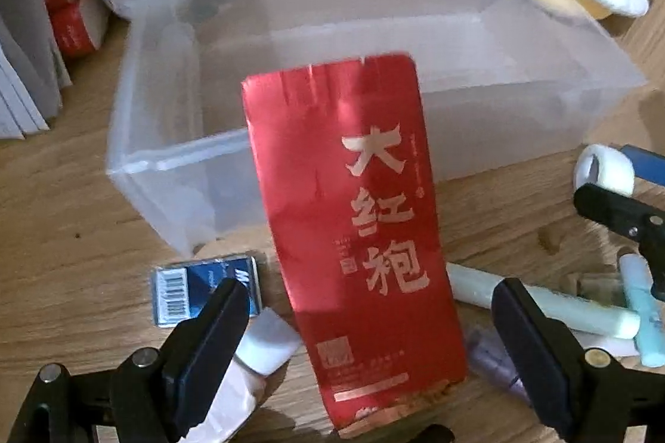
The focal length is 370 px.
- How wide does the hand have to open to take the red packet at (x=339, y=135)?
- About 5.3 cm, judging by the image.
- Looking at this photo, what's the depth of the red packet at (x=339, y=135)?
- 10.9 cm from the camera.
